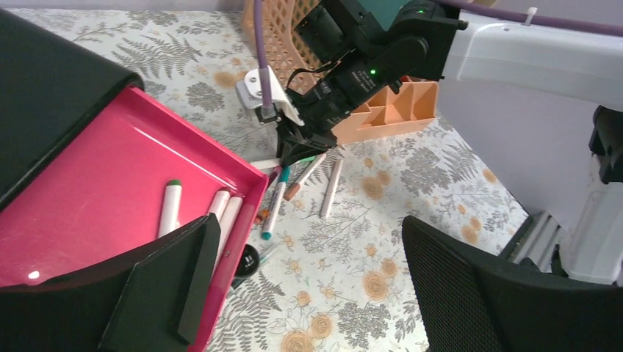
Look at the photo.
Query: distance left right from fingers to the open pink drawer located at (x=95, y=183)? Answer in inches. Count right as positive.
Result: -6.5
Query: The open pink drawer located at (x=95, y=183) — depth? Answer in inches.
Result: 9.5
